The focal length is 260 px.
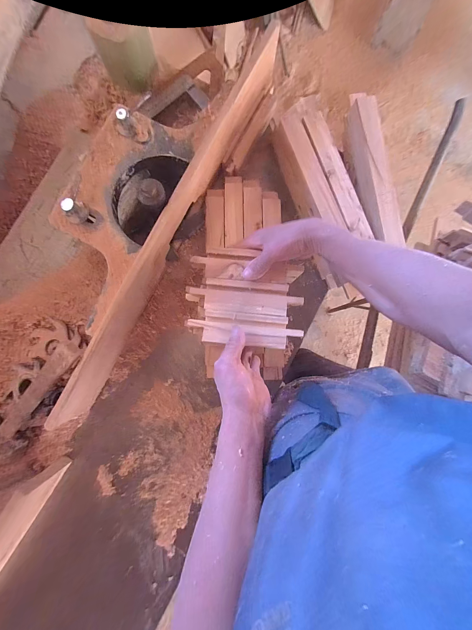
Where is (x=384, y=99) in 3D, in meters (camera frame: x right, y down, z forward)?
(0.786, -1.140, 1.368)

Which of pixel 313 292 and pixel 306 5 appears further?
pixel 306 5

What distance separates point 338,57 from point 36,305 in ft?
6.507

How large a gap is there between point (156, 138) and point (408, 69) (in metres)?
1.638

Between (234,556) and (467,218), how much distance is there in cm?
95.6

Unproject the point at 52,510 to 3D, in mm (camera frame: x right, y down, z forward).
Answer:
(-379, 403, 533)

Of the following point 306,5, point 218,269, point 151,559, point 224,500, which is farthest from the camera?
point 306,5

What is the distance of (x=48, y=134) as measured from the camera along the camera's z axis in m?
1.058

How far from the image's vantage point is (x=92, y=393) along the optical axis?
51.4 centimetres

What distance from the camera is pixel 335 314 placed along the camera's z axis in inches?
55.07

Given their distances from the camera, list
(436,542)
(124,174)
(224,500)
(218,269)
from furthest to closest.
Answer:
1. (124,174)
2. (218,269)
3. (224,500)
4. (436,542)

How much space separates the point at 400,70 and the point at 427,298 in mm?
1781

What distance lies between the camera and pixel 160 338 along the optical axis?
0.558 meters

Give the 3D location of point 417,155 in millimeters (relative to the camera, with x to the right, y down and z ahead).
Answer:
(993, -868, 1411)

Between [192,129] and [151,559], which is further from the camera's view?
[151,559]

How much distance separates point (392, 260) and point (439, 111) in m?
1.701

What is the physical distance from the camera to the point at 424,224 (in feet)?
4.359

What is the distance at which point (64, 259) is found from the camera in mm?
571

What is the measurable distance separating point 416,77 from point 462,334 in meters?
1.755

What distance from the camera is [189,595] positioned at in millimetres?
261

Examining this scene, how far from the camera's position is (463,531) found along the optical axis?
0.162 m

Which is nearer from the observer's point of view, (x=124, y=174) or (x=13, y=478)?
(x=124, y=174)

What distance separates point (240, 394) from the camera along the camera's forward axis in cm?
32.5
